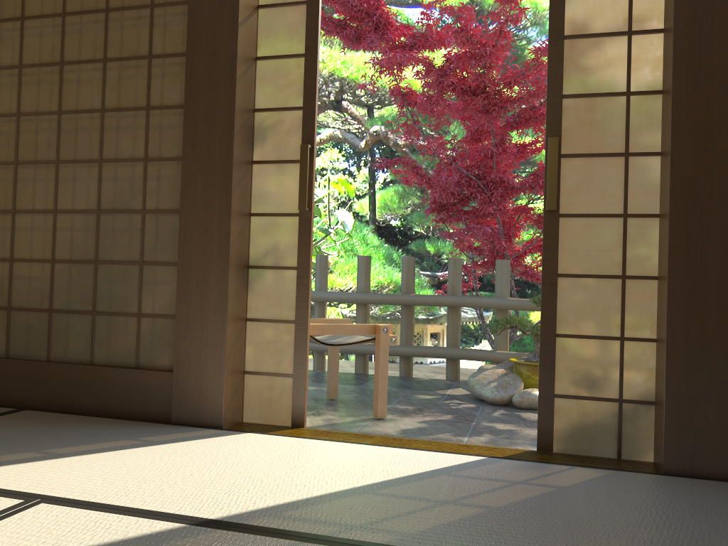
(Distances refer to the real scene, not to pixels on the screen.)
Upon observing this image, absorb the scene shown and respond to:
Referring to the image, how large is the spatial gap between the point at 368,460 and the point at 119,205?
174 centimetres

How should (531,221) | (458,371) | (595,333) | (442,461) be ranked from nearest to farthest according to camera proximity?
(442,461) < (595,333) < (458,371) < (531,221)

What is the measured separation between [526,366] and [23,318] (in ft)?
10.3

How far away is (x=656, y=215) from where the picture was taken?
2.53 meters

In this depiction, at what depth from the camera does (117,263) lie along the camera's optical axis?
10.0 ft

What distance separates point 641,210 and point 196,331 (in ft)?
6.45

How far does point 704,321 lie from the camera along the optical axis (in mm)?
2294

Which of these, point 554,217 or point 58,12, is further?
point 58,12

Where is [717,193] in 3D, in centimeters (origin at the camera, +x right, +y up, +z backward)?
(129, 29, -229)

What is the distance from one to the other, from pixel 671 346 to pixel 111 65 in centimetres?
282

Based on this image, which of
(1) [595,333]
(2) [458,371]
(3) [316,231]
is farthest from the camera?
(3) [316,231]

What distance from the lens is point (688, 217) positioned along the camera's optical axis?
2.32 m

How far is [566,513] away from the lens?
1850mm

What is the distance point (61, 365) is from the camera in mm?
3075

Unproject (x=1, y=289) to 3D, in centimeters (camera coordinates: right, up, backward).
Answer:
(-186, -9, -324)

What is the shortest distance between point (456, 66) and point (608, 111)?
2701mm

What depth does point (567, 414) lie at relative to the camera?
2.60 m

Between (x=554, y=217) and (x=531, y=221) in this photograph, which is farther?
(x=531, y=221)

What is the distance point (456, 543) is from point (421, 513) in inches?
8.5

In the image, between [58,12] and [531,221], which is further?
[531,221]

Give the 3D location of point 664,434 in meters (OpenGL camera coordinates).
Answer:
(1.10, -0.59, -2.32)

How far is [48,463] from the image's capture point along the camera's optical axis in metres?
2.17

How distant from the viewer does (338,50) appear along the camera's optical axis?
8972 millimetres
